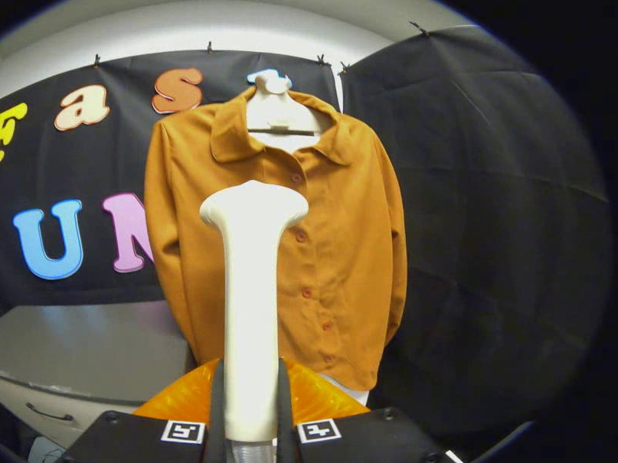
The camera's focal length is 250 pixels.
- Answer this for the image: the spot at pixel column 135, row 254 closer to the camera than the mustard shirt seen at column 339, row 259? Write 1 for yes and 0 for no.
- 0
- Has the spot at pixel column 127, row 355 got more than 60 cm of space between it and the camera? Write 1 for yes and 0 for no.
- 0
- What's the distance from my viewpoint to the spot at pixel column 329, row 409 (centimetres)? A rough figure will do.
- 8 cm
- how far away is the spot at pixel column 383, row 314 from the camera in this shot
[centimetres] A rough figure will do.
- 43 cm
